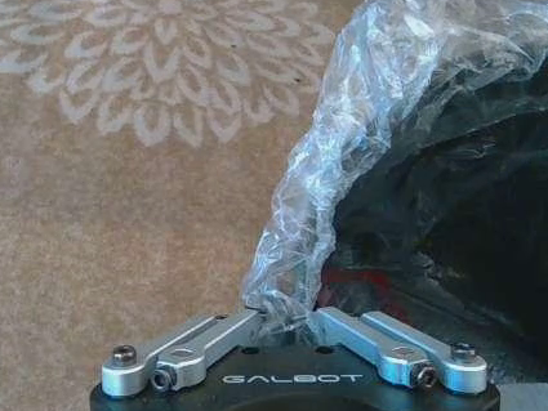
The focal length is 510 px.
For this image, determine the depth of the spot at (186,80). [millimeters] 606 millimeters.
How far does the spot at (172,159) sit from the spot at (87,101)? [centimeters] 11.8 centimeters.
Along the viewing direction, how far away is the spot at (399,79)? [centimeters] 16.6 centimeters.
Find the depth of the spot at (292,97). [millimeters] 639 millimeters.
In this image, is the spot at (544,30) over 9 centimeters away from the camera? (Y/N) Y.
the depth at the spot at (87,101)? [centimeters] 55.5 centimeters.
